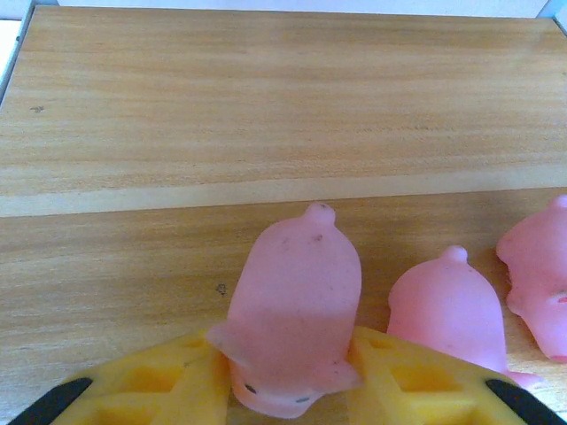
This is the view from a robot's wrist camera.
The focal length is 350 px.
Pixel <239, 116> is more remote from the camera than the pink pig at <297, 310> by 69 mm.
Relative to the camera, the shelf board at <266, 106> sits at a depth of 151 mm.
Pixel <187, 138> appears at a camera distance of 139 mm.
